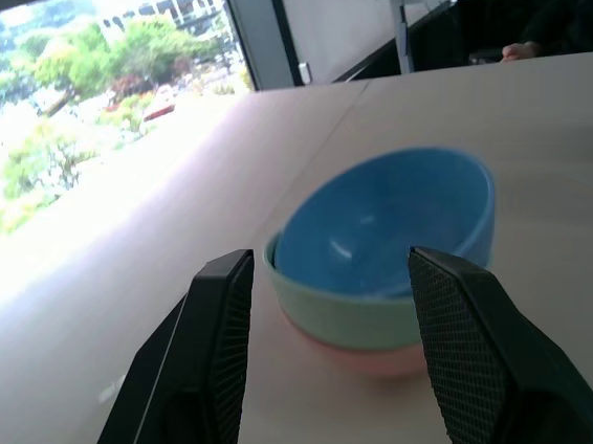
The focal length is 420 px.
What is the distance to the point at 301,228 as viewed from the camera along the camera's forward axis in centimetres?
26.3

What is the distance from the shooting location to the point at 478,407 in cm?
6.5

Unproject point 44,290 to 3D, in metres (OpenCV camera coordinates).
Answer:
(-0.260, 0.071, 0.420)

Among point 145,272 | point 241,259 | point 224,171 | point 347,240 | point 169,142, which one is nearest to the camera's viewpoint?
point 241,259

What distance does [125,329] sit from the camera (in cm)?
33.5

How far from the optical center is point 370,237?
0.275m

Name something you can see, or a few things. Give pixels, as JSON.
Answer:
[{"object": "green bowl", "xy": [361, 314]}]

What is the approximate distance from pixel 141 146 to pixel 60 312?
39.8 centimetres

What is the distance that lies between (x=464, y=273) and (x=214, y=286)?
0.047 metres

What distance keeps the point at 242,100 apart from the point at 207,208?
0.365 metres

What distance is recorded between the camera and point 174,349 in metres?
0.064

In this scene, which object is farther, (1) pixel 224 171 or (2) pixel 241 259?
(1) pixel 224 171

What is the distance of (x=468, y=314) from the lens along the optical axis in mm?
70

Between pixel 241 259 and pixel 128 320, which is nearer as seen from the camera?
pixel 241 259

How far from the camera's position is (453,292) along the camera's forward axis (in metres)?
0.076

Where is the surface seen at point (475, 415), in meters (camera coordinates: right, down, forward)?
(0.029, 0.032, 0.067)

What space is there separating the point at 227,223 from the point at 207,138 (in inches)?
10.68

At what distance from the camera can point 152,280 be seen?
0.380 meters
